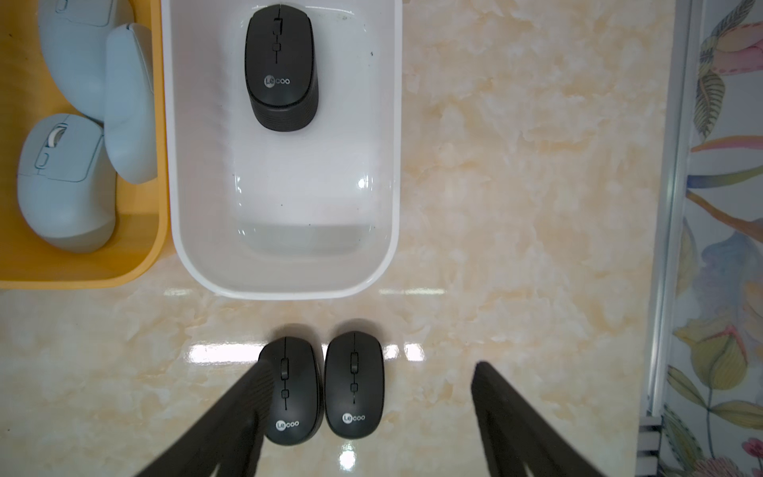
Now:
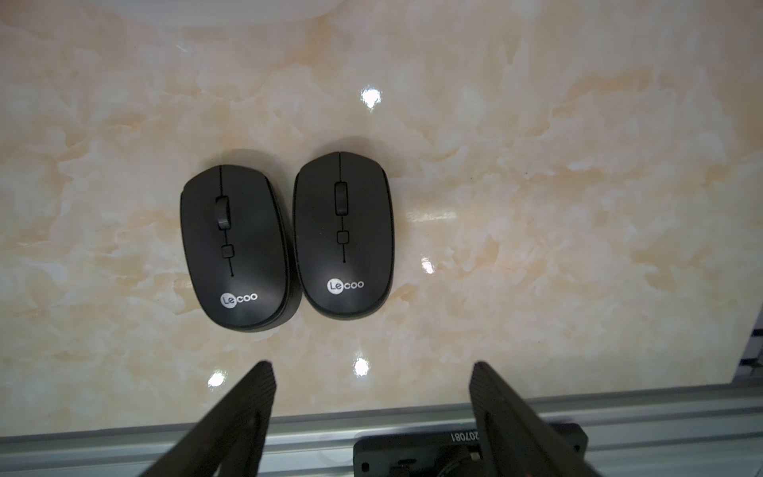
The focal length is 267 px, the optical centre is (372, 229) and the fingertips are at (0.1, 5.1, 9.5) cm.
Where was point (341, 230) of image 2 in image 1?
[353, 383]
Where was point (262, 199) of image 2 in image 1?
[307, 360]
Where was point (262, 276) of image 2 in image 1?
[303, 410]
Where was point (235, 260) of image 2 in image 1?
[288, 399]
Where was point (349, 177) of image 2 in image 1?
[360, 350]
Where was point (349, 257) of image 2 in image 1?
[357, 400]
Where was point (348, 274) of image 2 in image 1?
[355, 411]
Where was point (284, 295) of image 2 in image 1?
[314, 422]
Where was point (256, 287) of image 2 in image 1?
[299, 417]
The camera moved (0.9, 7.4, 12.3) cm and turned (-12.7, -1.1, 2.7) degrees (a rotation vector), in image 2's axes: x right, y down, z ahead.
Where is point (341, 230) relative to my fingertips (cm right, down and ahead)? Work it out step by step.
In image 1: (353, 383)
Lens distortion: small, but non-square pixels can throw off triangulation
Depth ≈ 14.5 cm
Right of the camera = (x - centre x) * depth / focal length = (341 - 372) * 14.5 / 267 = -1.7 cm
Down from the camera = (y - centre y) * depth / focal length = (230 - 229) * 14.5 / 267 = 0.1 cm
Offset = (right, down, depth) - fingertips = (-1.7, 0.1, 14.5) - (0.1, 5.1, 9.5) = (-1.8, -5.0, 5.0) cm
Would closing now pinch that exact spot? no
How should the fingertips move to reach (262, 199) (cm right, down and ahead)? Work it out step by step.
In image 1: (307, 360)
Lens distortion: small, but non-square pixels can throw off triangulation
Depth ≈ 14.7 cm
Right of the camera ≈ -6.1 cm
Down from the camera ≈ -1.5 cm
Offset = (right, down, depth) - fingertips = (-6.1, -1.5, 14.7) - (0.1, 5.1, 9.5) = (-6.2, -6.6, 5.2) cm
Would closing now pinch that exact spot? no
